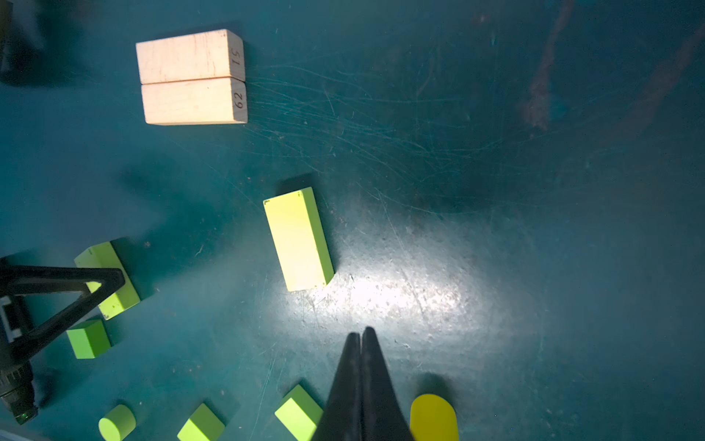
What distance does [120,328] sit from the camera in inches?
9.76

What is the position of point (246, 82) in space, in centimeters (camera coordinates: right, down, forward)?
(-7.3, -7.6, 16.7)

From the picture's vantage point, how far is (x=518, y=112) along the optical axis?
129 millimetres

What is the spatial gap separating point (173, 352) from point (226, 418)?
0.07m

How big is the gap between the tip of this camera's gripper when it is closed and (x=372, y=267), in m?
0.07

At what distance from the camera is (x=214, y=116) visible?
0.528 ft

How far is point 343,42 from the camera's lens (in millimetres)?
146

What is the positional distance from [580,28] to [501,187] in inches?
3.01

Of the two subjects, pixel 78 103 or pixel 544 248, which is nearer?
pixel 544 248

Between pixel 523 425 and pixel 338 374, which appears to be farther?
pixel 523 425

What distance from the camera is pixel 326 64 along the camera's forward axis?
5.95 inches

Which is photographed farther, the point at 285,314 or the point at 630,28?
the point at 285,314

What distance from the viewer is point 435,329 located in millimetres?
160

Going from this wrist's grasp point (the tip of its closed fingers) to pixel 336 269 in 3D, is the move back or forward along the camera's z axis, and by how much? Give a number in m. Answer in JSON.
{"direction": "forward", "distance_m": 0.078}

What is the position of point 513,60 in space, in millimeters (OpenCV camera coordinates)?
(81, -68, 126)

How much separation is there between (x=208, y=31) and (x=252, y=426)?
30.0 centimetres

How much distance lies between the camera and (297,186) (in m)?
0.17

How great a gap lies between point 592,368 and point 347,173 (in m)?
0.17

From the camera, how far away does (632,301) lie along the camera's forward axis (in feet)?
0.42

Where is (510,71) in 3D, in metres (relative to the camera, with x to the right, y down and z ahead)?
(0.080, -0.063, 0.127)

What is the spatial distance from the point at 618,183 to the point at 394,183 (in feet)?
0.36

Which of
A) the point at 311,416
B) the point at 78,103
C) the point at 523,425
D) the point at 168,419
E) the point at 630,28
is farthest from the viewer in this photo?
the point at 168,419

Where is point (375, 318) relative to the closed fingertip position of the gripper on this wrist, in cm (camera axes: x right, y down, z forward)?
(1.6, 2.4, 7.6)

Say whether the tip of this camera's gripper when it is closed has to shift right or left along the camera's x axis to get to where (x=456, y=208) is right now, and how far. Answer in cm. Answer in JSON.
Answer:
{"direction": "right", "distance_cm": 6.1}

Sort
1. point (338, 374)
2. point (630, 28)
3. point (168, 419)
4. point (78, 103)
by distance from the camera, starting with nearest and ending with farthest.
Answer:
1. point (338, 374)
2. point (630, 28)
3. point (78, 103)
4. point (168, 419)

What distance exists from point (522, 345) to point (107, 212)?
34.1 cm

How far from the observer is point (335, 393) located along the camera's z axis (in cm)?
6.6
